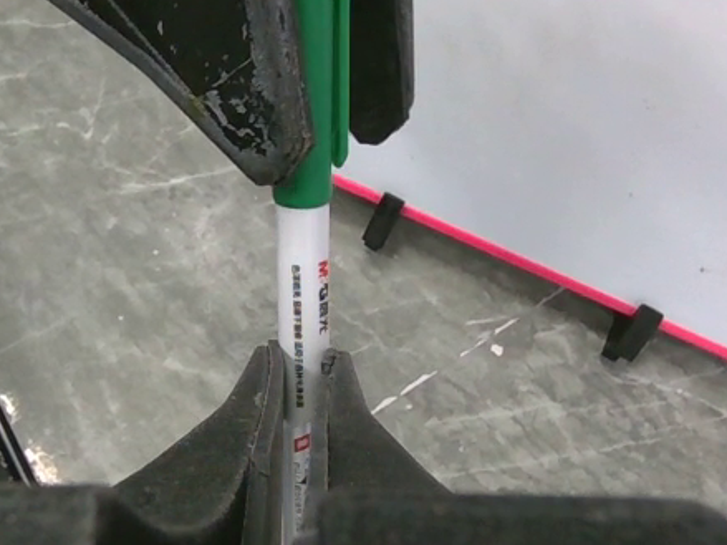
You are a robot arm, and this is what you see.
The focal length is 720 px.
Q: Which lies at a shorter distance from the camera: the surface at column 60, row 232 or the marker @ column 302, row 272?
A: the marker @ column 302, row 272
Q: For this image, determine the depth of the surface at column 626, row 302. Measure in centimetres.
A: 39.4 cm
Q: Give the depth of the surface at column 288, row 395 relative to the camera. Measure in centimetres.
A: 11.7 cm
Q: closer to camera: the surface at column 138, row 22 or the surface at column 593, row 7?
A: the surface at column 138, row 22
Q: How far is the surface at column 497, row 204 from where the picture was taken? Measure in centimetres.
A: 39.7 cm
Q: At what distance from the camera does the surface at column 192, row 106 appear? Measure in centimetres.
A: 12.4 cm
Q: How far apart are the surface at column 192, row 106 and the marker @ column 302, row 272 in real space, point to point? Measure in centimetres.
A: 3.5 cm
